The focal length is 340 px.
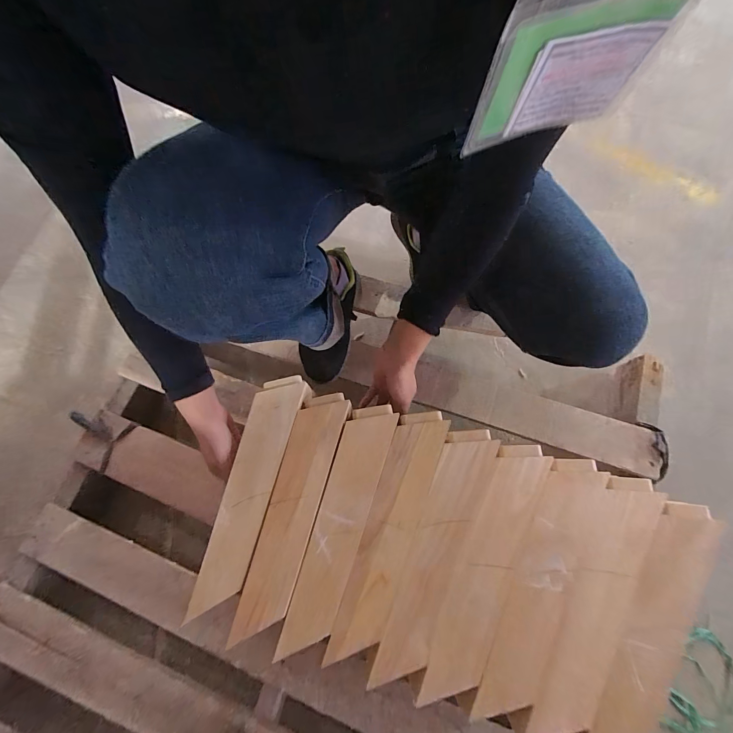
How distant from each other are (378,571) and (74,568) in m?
0.493

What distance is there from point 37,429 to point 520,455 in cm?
91.4

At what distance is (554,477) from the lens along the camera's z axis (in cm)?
41.2

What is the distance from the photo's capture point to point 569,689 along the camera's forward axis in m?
0.348

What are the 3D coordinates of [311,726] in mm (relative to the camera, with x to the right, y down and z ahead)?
(-77, 500, 470)

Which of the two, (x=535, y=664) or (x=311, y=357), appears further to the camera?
(x=311, y=357)

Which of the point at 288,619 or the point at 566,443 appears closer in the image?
the point at 288,619

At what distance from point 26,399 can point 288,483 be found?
2.324ft

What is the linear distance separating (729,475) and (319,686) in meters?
0.797

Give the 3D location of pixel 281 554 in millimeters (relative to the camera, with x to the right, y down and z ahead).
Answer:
(-101, 222, 401)

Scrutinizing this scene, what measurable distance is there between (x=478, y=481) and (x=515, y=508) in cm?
5.2

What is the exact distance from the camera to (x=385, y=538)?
1.330ft

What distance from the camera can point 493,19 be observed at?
252 mm

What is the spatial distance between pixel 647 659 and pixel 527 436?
28.9 centimetres

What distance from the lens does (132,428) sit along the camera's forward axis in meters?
0.610

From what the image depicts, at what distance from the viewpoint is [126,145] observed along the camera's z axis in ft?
0.932

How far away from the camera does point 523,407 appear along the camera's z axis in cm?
59.7

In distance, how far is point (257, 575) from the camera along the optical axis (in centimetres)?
39.4

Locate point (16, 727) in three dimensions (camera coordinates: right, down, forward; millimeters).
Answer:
(-487, 503, 472)

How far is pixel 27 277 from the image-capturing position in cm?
84.0

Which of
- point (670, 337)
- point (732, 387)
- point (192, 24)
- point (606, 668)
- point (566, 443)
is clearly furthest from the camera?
point (670, 337)

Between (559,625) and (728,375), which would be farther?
(728,375)

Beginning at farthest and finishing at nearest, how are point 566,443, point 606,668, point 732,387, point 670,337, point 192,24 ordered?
point 670,337 > point 732,387 > point 566,443 > point 606,668 > point 192,24
